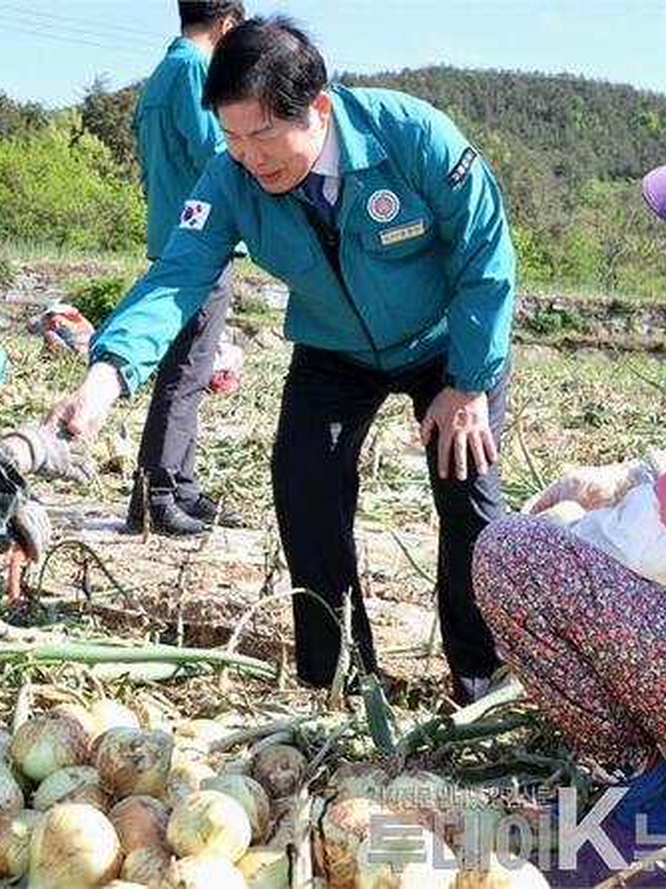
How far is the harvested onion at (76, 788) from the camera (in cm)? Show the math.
Edges: (31, 800), (112, 800)
Actual size ≈ 12.0 cm
Size in pixels = 112 − 31 = 81 px
Focal length ≈ 1470 px
Depth = focal length × actual size / size in pixels = 1470 × 12.0 / 81 = 217.8 cm
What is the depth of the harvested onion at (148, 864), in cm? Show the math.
Edges: (121, 867), (168, 867)
Actual size ≈ 6.3 cm
Size in pixels = 168 − 121 = 47 px
Depth = focal length × actual size / size in pixels = 1470 × 6.3 / 47 = 197.0 cm
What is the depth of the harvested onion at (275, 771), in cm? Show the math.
Edges: (250, 770), (307, 770)
Actual size ≈ 8.8 cm
Size in pixels = 307 − 250 = 57 px
Depth = focal length × actual size / size in pixels = 1470 × 8.8 / 57 = 226.9 cm
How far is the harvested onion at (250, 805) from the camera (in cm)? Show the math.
Edges: (207, 778), (265, 838)
Actual size ≈ 12.1 cm
Size in pixels = √((265 − 207)² + (838 − 778)²) = 83 px
Depth = focal length × actual size / size in pixels = 1470 × 12.1 / 83 = 214.3 cm
